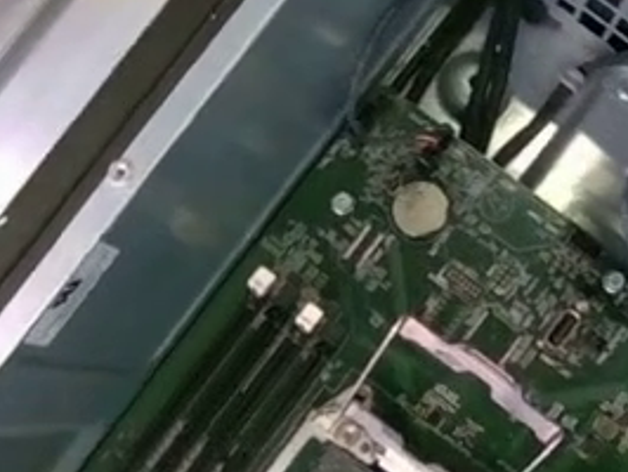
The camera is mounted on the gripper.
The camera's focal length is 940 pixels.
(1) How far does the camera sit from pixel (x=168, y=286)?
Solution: approx. 29.5 centimeters
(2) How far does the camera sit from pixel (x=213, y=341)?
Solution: approx. 33.3 centimeters
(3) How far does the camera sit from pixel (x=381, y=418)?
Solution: approx. 32.6 centimeters
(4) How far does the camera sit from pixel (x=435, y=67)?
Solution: approx. 36.2 centimeters
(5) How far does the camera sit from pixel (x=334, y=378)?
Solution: approx. 32.9 centimeters
